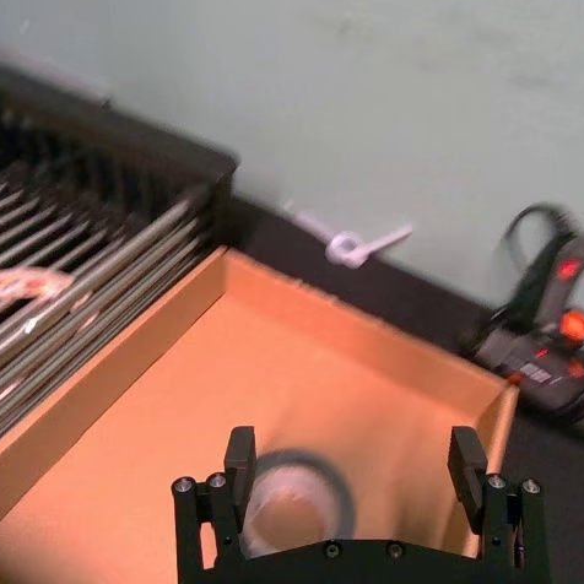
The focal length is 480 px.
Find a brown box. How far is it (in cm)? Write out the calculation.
Location: (68, 501)
Edges: (7, 434), (505, 387)
Size in the image = √((505 - 7)² + (434 - 387)²) = 500 px
Actual size ≈ 24.8 cm
Distance from the camera = focal length · actual size / size in the image = 480 · 24.8 / 500 = 23.8 cm
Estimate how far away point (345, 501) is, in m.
0.239
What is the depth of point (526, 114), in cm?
28.0
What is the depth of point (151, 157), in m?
0.301
